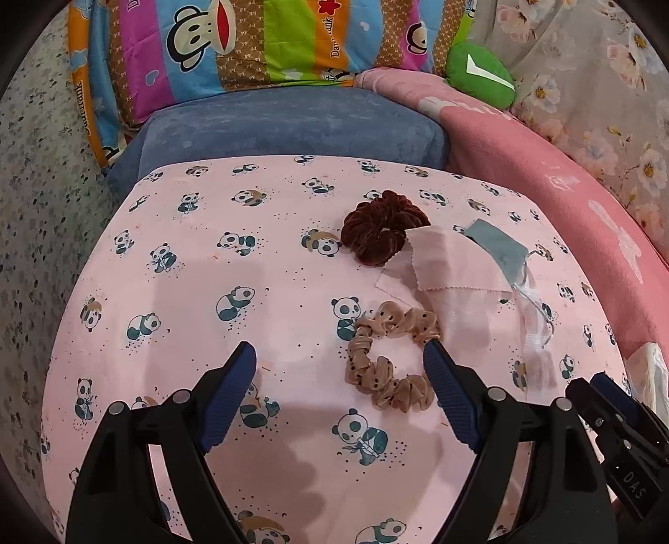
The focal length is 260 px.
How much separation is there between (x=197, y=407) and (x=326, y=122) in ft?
1.671

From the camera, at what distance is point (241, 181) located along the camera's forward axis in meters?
0.270

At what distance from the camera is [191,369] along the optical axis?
140mm

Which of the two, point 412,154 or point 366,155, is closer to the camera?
point 366,155

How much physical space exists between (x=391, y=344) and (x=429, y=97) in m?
0.709

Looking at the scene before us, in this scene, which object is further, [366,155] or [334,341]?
[366,155]

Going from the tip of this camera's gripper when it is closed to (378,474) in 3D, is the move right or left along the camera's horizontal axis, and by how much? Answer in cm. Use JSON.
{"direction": "right", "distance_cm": 2.3}

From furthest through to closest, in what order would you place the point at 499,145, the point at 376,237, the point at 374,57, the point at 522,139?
1. the point at 374,57
2. the point at 522,139
3. the point at 499,145
4. the point at 376,237

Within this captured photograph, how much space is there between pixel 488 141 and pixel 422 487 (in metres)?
0.623

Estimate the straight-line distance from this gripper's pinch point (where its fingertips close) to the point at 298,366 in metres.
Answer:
0.042

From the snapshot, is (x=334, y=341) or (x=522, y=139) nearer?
(x=334, y=341)

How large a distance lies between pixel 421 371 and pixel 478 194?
0.288m

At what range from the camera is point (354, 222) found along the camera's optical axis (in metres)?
0.208

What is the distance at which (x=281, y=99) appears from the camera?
21.36 inches

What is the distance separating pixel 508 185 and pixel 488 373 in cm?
46.7

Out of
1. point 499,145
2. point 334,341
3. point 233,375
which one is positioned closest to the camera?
point 233,375

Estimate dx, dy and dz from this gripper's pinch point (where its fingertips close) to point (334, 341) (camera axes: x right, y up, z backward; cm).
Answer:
(-0.4, -1.0, -3.7)

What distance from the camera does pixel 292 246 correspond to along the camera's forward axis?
0.217 metres

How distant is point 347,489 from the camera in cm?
10.9

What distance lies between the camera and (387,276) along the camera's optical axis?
0.675 ft

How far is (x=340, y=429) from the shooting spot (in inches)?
5.22

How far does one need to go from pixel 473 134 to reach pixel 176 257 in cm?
62.9

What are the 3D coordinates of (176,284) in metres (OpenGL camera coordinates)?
(-0.133, -0.008, -0.178)

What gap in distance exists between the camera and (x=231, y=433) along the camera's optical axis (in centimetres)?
12.1

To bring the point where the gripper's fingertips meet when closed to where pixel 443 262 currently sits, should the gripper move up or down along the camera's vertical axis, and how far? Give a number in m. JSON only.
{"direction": "up", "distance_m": 0.043}

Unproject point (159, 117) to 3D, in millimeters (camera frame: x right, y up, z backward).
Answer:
(-444, 384, -423)

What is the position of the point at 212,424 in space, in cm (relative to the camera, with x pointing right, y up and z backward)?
(-4.1, -4.8, -6.4)
